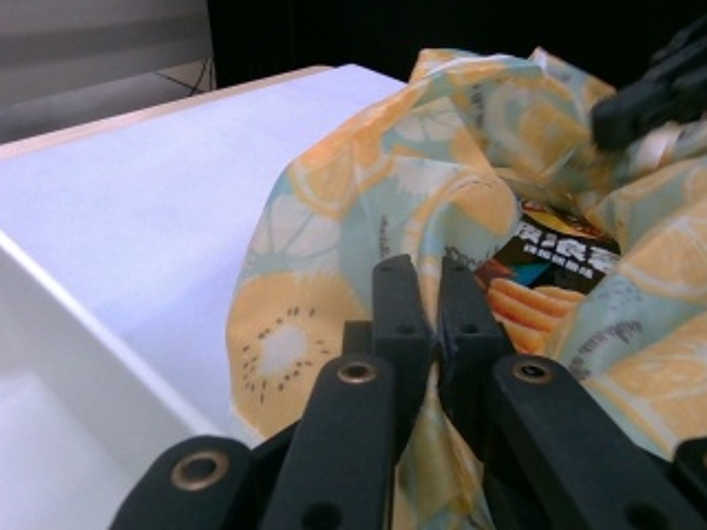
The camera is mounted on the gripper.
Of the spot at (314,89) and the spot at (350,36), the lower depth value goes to the spot at (314,89).
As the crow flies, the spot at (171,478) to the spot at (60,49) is one hundred sixty-nine centimetres.
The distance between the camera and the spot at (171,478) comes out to five centimetres.
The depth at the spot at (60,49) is one hundred thirty-nine centimetres.
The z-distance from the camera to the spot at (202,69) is one hundred ninety-two centimetres.
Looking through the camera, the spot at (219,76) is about one hundred forty-one centimetres away.
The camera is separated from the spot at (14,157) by thirty-six centimetres.
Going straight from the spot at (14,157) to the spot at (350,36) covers one hundred thirty centimetres.
